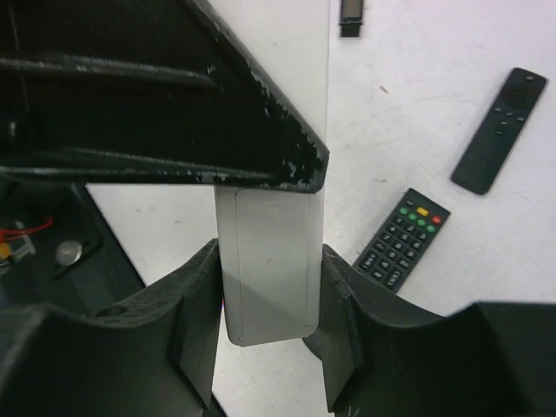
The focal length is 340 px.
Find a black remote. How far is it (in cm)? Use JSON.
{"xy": [479, 165], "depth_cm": 34.1}
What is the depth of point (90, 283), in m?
0.373
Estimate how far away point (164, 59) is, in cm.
7.5
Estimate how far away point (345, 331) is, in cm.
8.8
